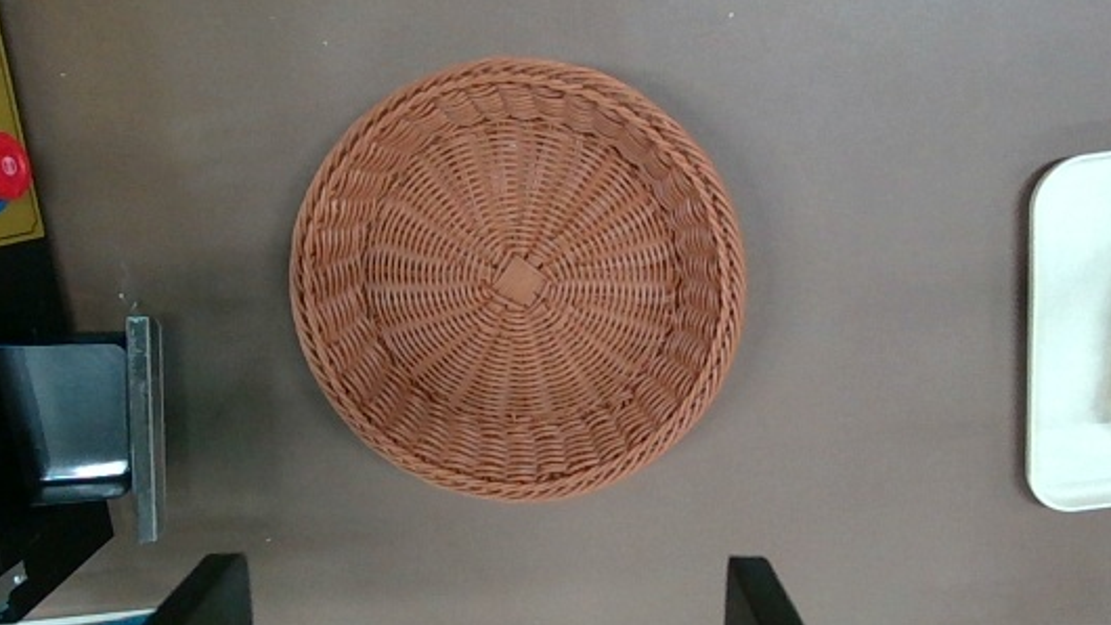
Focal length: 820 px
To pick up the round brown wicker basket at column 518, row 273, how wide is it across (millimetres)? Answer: About 289 millimetres.
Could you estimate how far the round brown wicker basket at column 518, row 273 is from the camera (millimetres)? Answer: Roughly 560 millimetres from the viewpoint.
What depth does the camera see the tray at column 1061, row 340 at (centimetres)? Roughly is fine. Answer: Roughly 58 centimetres.
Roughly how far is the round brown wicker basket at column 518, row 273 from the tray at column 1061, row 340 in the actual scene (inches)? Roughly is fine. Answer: I get 15 inches.
